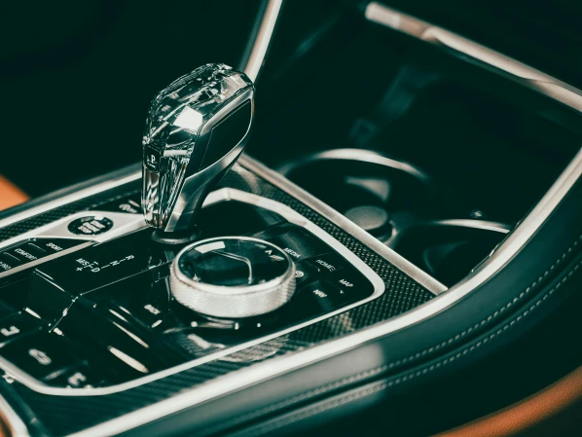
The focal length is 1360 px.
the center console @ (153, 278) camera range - 64.9 cm
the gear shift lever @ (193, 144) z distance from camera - 64.4 cm
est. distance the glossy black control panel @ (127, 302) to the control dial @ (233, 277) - 5.4 cm
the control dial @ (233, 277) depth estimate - 61.2 cm
